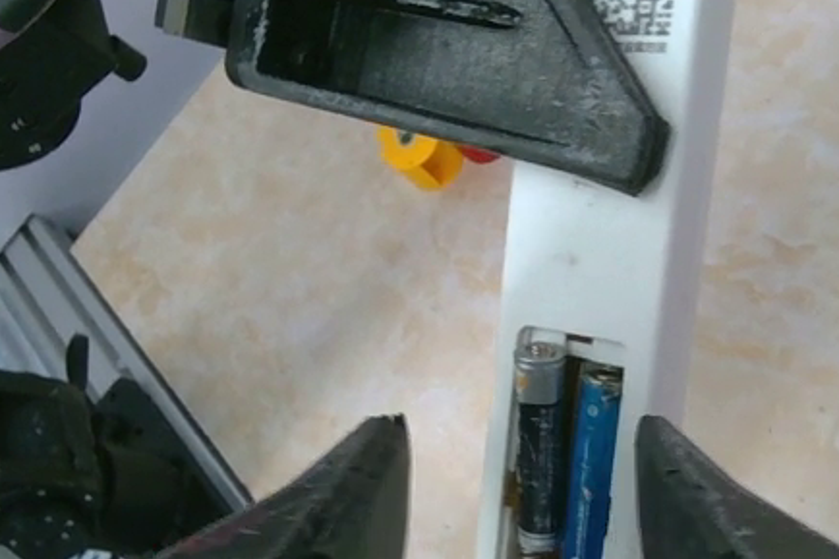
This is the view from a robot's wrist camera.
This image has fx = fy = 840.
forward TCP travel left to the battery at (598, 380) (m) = 0.012
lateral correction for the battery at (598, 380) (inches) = right 0.6
